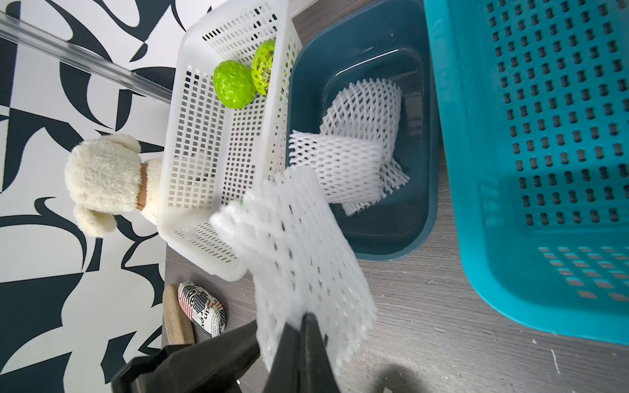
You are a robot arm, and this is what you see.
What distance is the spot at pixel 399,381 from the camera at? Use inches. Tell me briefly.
From the lens, the spot at pixel 399,381 is about 9.7 in away.
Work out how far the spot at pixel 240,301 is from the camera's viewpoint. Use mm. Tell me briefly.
Relative to the camera, the spot at pixel 240,301 sits at a depth of 414 mm.
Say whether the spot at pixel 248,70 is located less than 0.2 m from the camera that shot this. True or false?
False.
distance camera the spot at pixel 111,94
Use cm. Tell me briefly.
From the lens, the spot at pixel 111,94 is about 56.3 cm away.
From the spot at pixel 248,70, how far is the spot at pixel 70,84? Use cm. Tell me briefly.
distance from the spot at pixel 248,70 to the spot at pixel 70,84 is roughly 46.9 cm
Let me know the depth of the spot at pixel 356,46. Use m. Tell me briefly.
The spot at pixel 356,46 lies at roughly 0.272 m from the camera.
